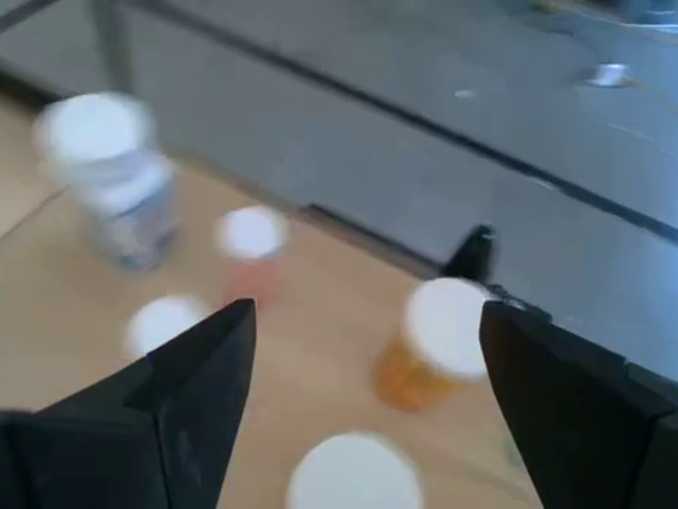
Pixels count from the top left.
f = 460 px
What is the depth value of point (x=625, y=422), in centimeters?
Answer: approx. 6.4 cm
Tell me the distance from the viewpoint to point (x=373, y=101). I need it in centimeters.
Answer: approx. 144.4 cm
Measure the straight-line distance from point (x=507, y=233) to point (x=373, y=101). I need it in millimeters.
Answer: approx. 591 mm
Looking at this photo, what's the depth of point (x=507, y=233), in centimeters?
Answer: approx. 122.1 cm
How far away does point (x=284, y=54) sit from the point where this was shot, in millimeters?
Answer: approx. 1463 mm
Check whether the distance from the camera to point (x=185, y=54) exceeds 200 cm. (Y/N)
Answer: N
